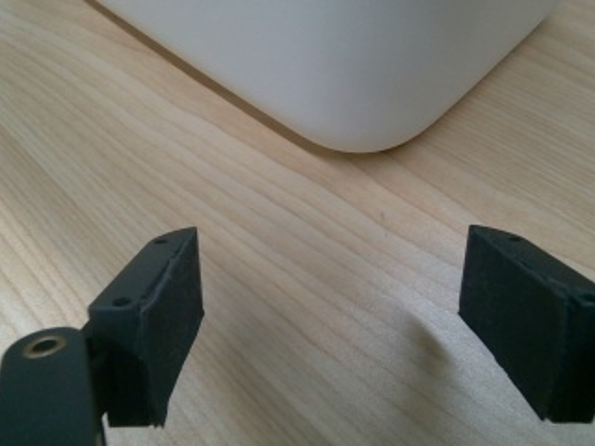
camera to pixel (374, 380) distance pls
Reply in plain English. Relative to the camera, pixel (374, 380) sits at a depth of 108 millimetres.
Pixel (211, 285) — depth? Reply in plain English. Looking through the camera, pixel (211, 285) is about 123 millimetres away.
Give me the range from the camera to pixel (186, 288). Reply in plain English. The distance between the lens and pixel (186, 288) is 83 millimetres.
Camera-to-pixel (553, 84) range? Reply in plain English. Looking through the camera, pixel (553, 84) is about 171 millimetres away.
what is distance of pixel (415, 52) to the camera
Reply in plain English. The distance from the camera to pixel (415, 52) comes out to 114 millimetres.
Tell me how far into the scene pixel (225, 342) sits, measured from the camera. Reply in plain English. The depth of pixel (225, 342) is 113 millimetres.
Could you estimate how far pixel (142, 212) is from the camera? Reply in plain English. Pixel (142, 212) is at a depth of 137 millimetres.
